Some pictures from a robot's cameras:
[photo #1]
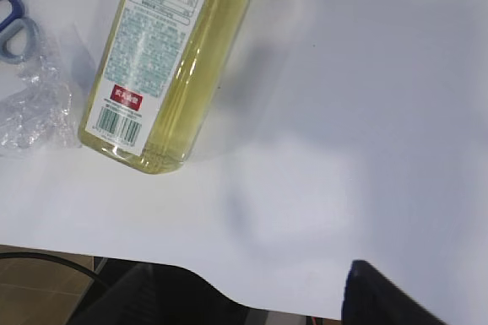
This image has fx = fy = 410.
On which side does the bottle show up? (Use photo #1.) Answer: left
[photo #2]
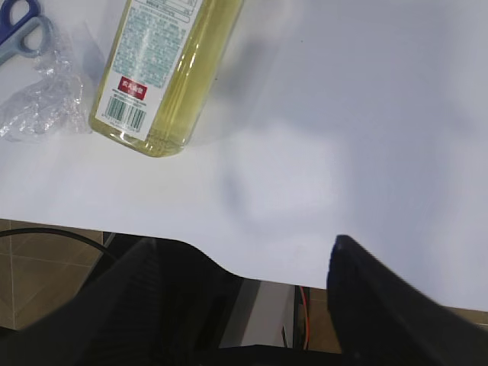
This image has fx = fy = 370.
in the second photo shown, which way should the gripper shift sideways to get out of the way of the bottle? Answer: right
